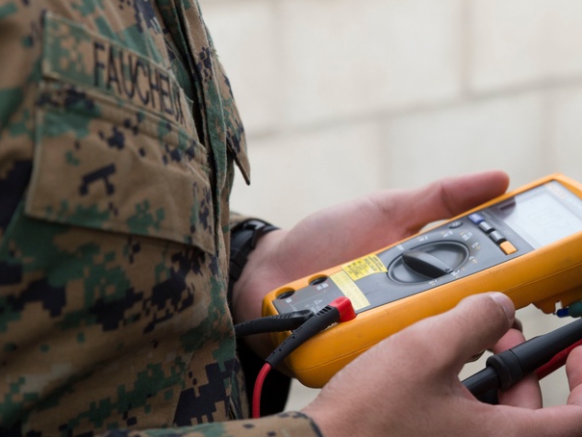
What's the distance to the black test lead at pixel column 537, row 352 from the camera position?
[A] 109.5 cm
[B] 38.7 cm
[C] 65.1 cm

C

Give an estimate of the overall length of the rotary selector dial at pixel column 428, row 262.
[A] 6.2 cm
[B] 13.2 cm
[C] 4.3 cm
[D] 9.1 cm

C

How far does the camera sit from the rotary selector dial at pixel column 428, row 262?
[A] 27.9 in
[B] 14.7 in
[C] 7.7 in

A

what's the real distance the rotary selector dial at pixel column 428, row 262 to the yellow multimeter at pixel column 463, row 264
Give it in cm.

1.8 cm

